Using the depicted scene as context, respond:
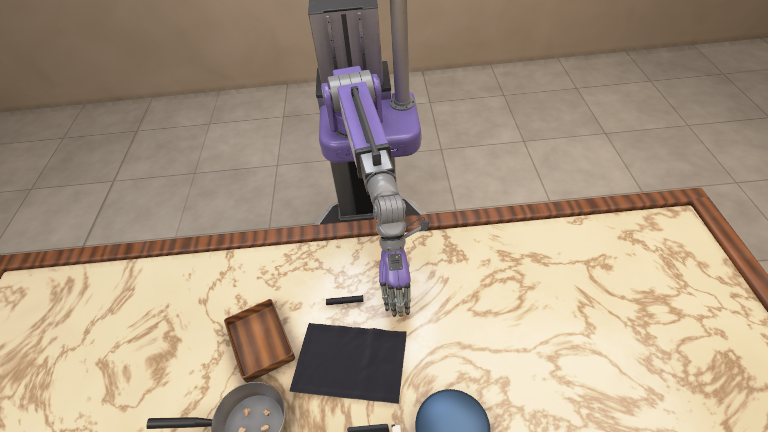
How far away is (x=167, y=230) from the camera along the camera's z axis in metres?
2.505

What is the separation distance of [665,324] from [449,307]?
0.530 meters

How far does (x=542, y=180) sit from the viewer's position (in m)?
2.572

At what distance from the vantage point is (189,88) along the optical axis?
11.078 feet

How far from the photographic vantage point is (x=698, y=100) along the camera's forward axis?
2.960 meters

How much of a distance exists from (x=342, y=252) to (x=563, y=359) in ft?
2.138

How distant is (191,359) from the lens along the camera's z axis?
3.821 ft

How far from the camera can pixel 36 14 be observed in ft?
9.579

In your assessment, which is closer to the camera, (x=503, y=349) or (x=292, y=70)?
(x=503, y=349)

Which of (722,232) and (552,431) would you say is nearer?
(552,431)

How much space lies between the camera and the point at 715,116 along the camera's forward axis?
284.3cm

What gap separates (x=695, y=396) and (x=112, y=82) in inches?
146.77

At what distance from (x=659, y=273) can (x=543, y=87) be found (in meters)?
2.215

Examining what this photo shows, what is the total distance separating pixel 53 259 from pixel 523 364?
1.384 m

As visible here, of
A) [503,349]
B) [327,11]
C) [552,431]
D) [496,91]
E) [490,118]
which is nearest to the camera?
[552,431]

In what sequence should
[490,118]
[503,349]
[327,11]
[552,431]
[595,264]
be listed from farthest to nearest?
[490,118] > [327,11] > [595,264] > [503,349] > [552,431]

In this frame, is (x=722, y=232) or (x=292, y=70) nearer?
(x=722, y=232)

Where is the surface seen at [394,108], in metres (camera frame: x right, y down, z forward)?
(0.037, -0.377, 1.624)

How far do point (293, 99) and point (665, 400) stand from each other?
2858 millimetres

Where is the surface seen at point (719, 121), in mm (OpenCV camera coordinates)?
(2038, -574, 2809)

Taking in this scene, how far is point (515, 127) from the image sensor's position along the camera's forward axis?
2.899m

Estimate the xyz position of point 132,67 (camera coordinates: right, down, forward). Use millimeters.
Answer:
(-1754, -1036, 3226)

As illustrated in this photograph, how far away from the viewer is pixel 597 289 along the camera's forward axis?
1.222 meters
